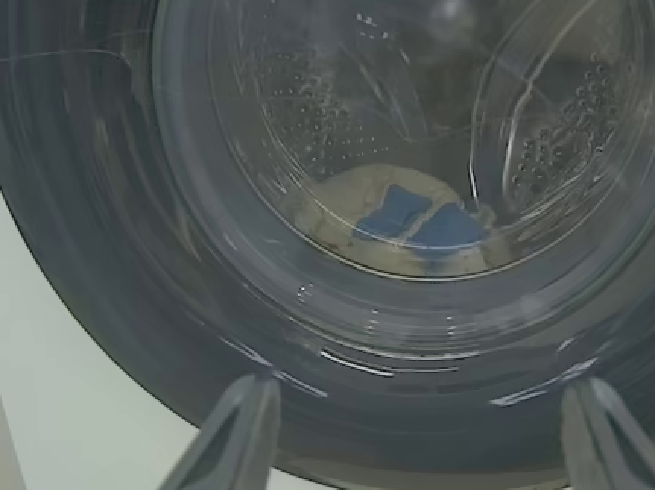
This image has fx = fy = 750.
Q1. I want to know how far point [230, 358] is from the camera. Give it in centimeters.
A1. 46.7 cm

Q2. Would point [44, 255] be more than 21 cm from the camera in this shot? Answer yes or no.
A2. yes

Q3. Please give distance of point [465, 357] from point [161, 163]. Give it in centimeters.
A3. 21.8 cm

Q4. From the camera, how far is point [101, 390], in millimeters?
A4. 540 mm

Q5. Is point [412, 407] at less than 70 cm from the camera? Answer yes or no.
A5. yes

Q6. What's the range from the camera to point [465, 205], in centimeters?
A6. 46.3 cm

